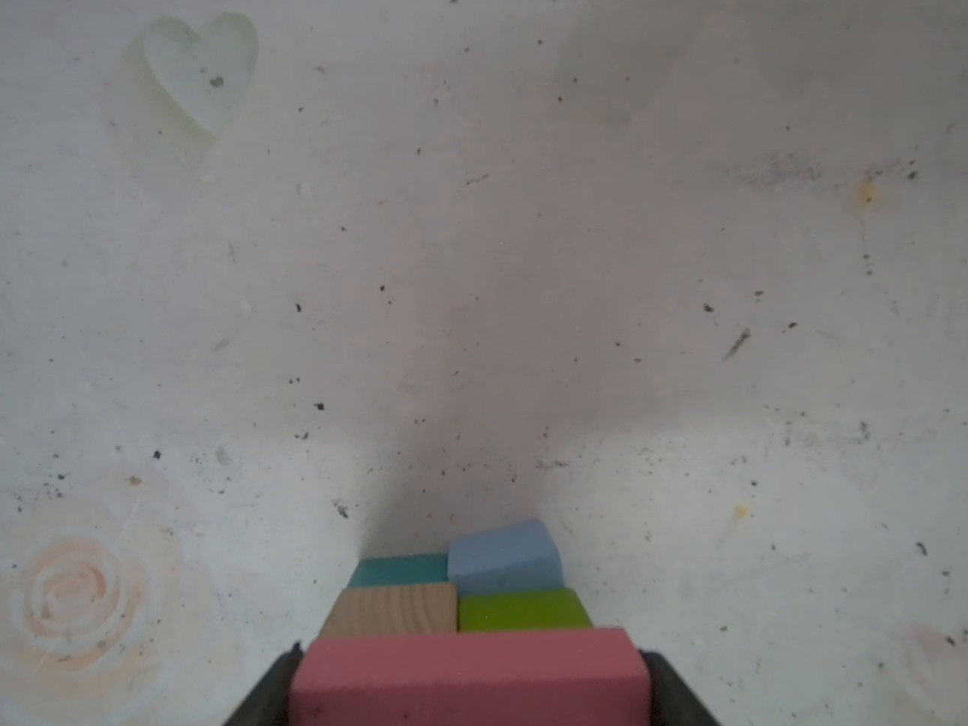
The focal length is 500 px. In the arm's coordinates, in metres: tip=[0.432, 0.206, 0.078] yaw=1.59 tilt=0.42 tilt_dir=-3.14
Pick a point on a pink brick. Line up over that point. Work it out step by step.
Pink brick: at (468, 713)
Going straight down, the gripper lands at: (467, 681)
Gap right in the picture ≈ 0.001 m
Gap up in the picture ≈ 0.001 m
Picture right, in the arm's axes = (cos(yaw), sin(yaw)) = (cos(1.59), sin(1.59)) = (-0.019, 1.000)
Picture up, in the arm's axes = (-sin(yaw), cos(yaw)) = (-1.000, -0.019)
Move = gap right × picture right + gap up × picture up = 0.001 × (-0.019, 1.000) + 0.001 × (-1.000, -0.019) = (-0.001, 0.001) m
Target = tip + move = (0.432, 0.206) + (-0.001, 0.001) = (0.431, 0.207) m
Length of the move = √((-0.001)² + 0.001²) = 0.001 m
Lined up already (within 0.02 m)? 0.001 < 0.02, so yes
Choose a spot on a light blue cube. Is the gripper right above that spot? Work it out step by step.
Light blue cube: at (502, 555)
Going straight down, the gripper lands at: (467, 681)
Gap right in the picture ≈ 0.010 m
Gap up in the picture ≈ 0.007 m
Picture right, in the arm's axes = (cos(yaw), sin(yaw)) = (cos(1.59), sin(1.59)) = (-0.019, 1.000)
Picture up, in the arm's axes = (-sin(yaw), cos(yaw)) = (-1.000, -0.019)
Move = gap right × picture right + gap up × picture up = 0.010 × (-0.019, 1.000) + 0.007 × (-1.000, -0.019) = (-0.007, 0.010) m
Target = tip + move = (0.432, 0.206) + (-0.007, 0.010) = (0.425, 0.216) m
Length of the move = √((-0.007)² + 0.010²) = 0.012 m
Lined up (within 0.02 m)? 0.012 < 0.02, so yes
